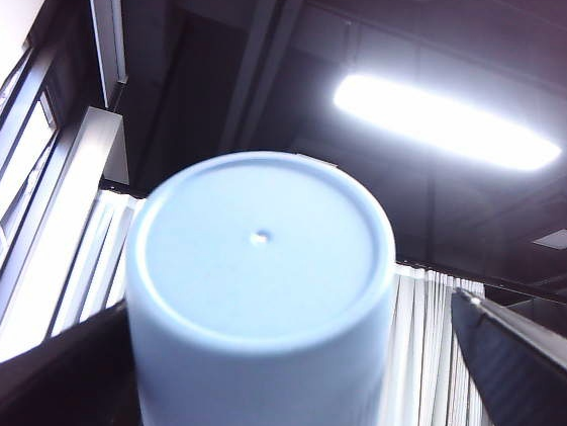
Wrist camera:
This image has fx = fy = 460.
the spot at pixel [327, 364] observed depth (centimeters) = 8.3
the spot at pixel [322, 400] observed depth (centimeters) = 8.7
the spot at pixel [285, 281] observed depth (centimeters) = 8.9
the spot at pixel [269, 293] observed depth (centimeters) = 8.7
the spot at pixel [269, 326] observed depth (centimeters) = 8.2
